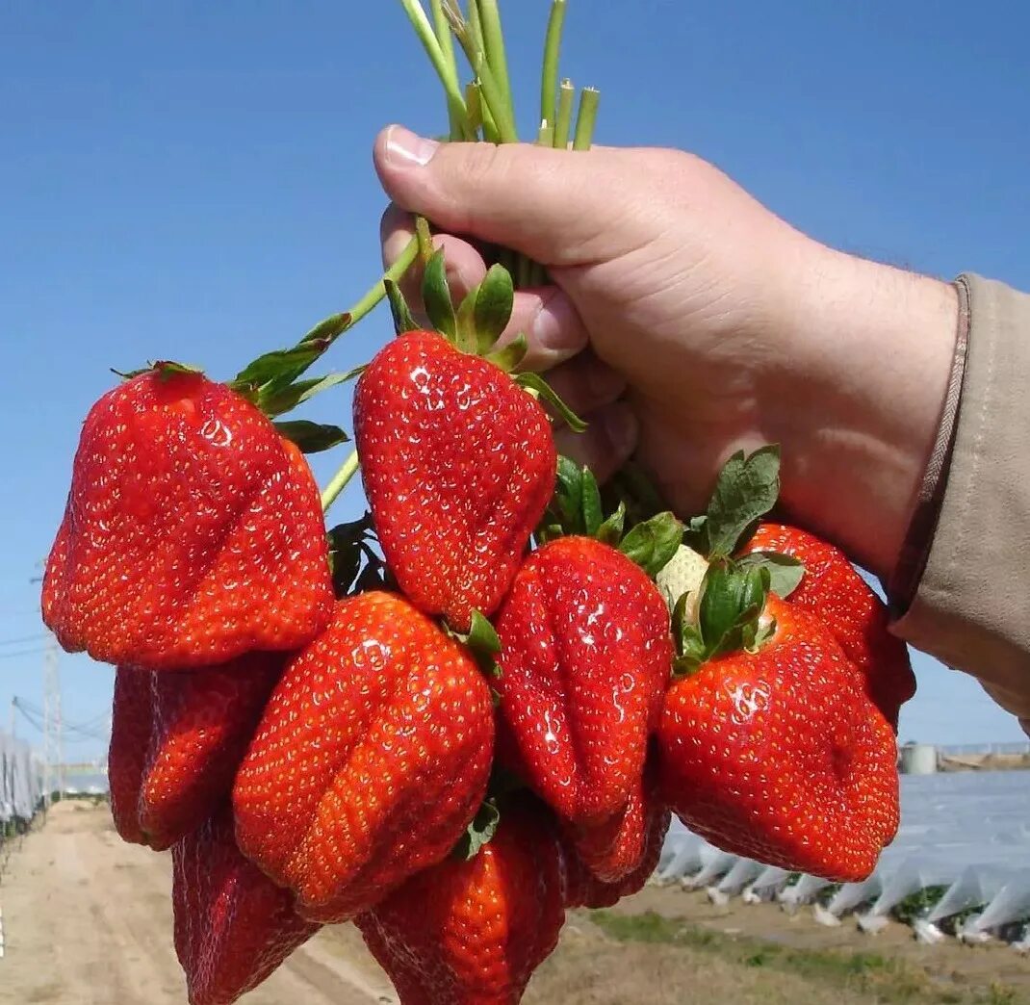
Measured across, the red strawberry located at [366, 757] comes to 5.1 centimetres.
